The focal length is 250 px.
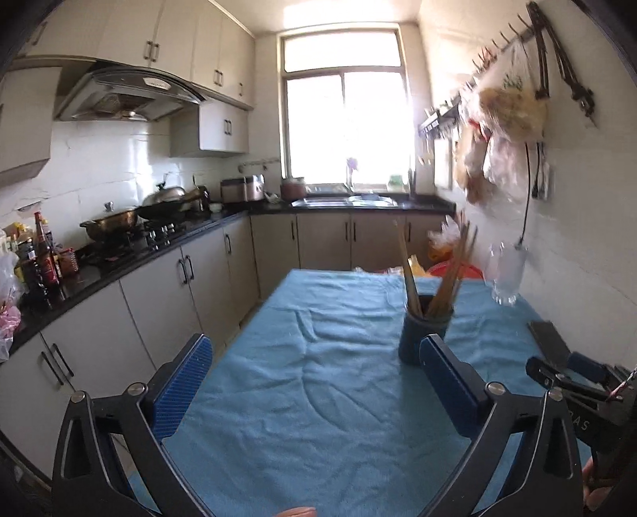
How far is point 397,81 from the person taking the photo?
5.447 ft

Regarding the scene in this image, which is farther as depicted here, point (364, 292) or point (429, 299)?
point (364, 292)

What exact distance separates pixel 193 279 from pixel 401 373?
43.41 inches

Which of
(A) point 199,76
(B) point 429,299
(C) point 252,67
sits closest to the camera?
(B) point 429,299

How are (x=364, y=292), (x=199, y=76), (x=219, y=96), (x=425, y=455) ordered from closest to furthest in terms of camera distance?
(x=425, y=455) < (x=364, y=292) < (x=199, y=76) < (x=219, y=96)

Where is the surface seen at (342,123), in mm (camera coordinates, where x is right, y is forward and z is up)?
(229, 1923, 1271)

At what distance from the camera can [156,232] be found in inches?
41.18

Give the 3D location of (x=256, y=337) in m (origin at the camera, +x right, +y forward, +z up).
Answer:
(-0.117, 0.449, -0.140)

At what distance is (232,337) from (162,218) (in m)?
0.891

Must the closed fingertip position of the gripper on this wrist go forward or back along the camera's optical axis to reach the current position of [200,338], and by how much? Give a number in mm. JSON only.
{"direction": "back", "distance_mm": 31}

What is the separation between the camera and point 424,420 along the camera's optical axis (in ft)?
0.845

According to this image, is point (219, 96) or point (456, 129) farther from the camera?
point (219, 96)

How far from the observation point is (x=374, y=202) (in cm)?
167.0

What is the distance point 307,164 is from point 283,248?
90.9cm

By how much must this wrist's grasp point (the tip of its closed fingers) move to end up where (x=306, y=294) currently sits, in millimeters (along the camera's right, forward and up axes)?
(-25, 482, -38)

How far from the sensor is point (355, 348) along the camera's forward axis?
415 mm

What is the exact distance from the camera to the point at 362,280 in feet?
2.218

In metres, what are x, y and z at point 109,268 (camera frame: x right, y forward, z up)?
(-0.800, 0.691, -0.013)

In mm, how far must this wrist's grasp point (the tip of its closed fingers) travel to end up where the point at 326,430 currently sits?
220

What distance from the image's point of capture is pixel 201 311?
1.210 m

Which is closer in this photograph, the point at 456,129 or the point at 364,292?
the point at 364,292

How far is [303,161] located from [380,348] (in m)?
2.066

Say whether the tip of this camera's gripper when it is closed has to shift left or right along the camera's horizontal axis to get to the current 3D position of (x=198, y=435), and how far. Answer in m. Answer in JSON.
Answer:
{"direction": "left", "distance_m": 0.155}

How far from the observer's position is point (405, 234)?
1.537 metres

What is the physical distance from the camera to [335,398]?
12.31 inches

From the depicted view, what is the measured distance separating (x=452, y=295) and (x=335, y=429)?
0.884 feet

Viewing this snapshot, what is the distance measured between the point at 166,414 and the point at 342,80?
2421mm
